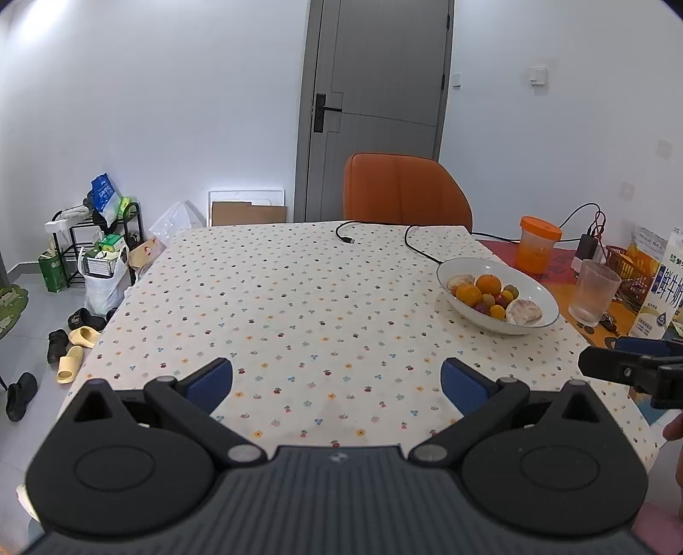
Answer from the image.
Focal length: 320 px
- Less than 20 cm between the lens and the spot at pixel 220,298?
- nope
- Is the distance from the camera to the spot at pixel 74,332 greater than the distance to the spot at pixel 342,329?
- yep
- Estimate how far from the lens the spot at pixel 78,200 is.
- Maybe 152.5 cm.
